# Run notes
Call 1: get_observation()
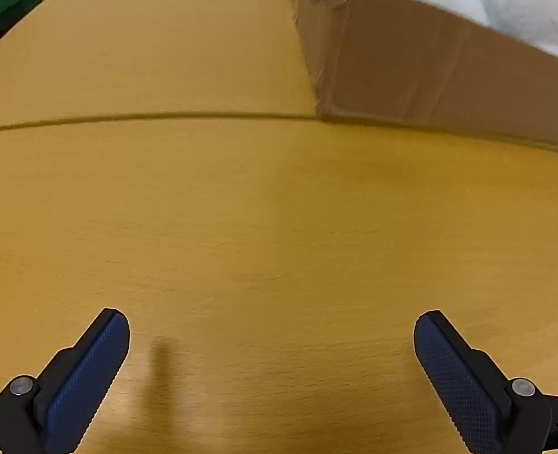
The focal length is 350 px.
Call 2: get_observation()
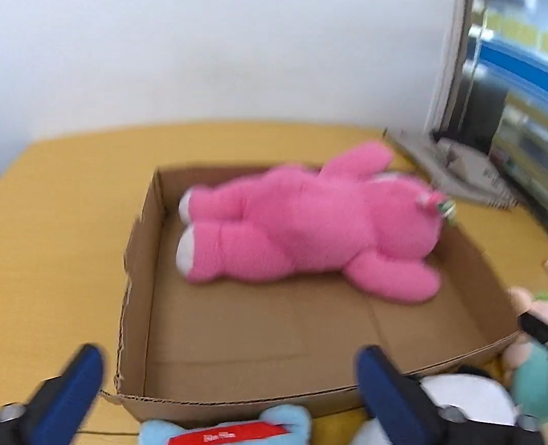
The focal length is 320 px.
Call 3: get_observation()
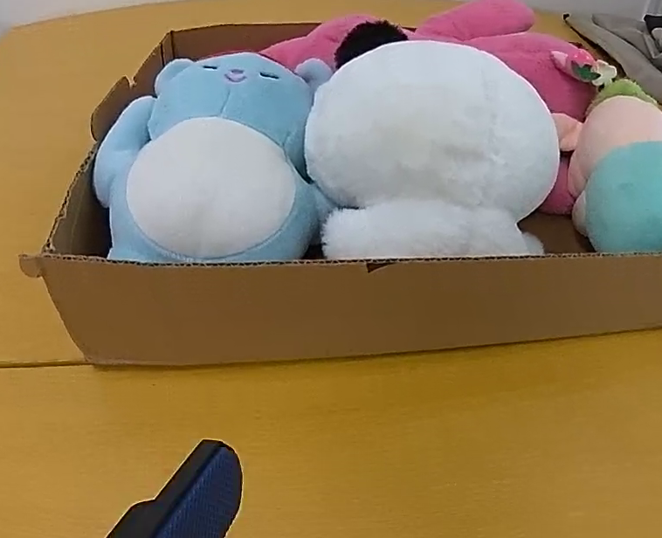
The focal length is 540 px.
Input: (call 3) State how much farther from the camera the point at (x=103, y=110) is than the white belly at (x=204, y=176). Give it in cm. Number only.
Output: 6.3
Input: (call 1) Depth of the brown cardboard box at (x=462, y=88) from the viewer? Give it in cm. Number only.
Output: 17.8
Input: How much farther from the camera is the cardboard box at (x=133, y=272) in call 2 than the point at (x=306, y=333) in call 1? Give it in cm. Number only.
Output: 13.8
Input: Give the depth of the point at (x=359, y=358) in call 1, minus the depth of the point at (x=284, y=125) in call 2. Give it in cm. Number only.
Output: -74.6
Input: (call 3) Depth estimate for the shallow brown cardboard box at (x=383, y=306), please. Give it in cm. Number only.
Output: 28.4
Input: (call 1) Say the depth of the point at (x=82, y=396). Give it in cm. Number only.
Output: 7.3
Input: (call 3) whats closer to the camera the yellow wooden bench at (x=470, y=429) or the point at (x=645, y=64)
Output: yellow wooden bench at (x=470, y=429)
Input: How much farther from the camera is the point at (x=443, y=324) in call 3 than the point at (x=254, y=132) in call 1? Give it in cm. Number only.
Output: 9.8
